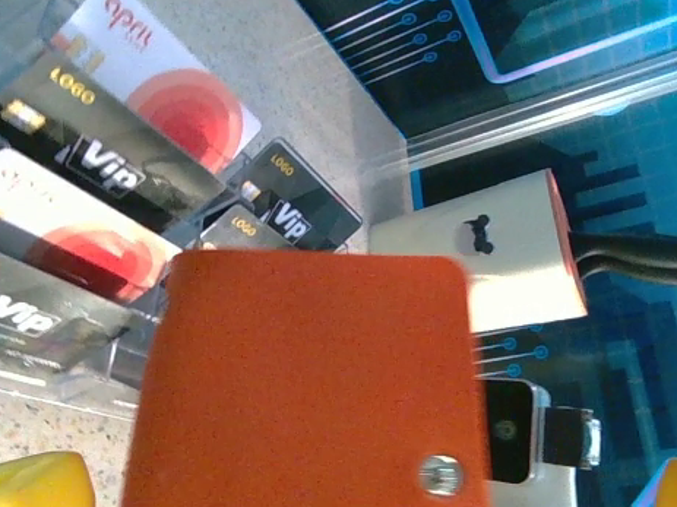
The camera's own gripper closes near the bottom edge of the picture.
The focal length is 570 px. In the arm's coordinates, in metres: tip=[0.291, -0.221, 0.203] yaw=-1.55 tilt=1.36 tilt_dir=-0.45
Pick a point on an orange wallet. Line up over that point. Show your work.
Orange wallet: pixel (310, 374)
Where the gripper would land: (193, 505)
Error right in the image ≈ 0.011 m
Error up in the image ≈ 0.028 m
Image right, in the arm's axes = (cos(yaw), sin(yaw)) = (cos(-1.55), sin(-1.55)) = (0.021, -1.000)
Image up, in the arm's axes = (-sin(yaw), cos(yaw)) = (1.000, 0.021)
Move = error right · image right + error up · image up = 0.011 · (0.021, -1.000) + 0.028 · (1.000, 0.021) = (0.028, -0.010) m
Goal = tip + move = (0.291, -0.221) + (0.028, -0.010) = (0.319, -0.231) m
Length of the move = √(0.028² + (-0.010)²) = 0.030 m
Already lined up (within 0.02 m)? 0.030 ≥ 0.02, so no
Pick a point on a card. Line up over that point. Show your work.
Card: pixel (111, 37)
Where the gripper would land: (193, 505)
Error right in the image ≈ -0.020 m
Error up in the image ≈ 0.155 m
Image right, in the arm's axes = (cos(yaw), sin(yaw)) = (cos(-1.55), sin(-1.55)) = (0.021, -1.000)
Image up, in the arm's axes = (-sin(yaw), cos(yaw)) = (1.000, 0.021)
Move = error right · image right + error up · image up = -0.020 · (0.021, -1.000) + 0.155 · (1.000, 0.021) = (0.155, 0.023) m
Goal = tip + move = (0.291, -0.221) + (0.155, 0.023) = (0.446, -0.198) m
Length of the move = √(0.155² + 0.023²) = 0.157 m
Already lined up (within 0.02 m)? 0.157 ≥ 0.02, so no
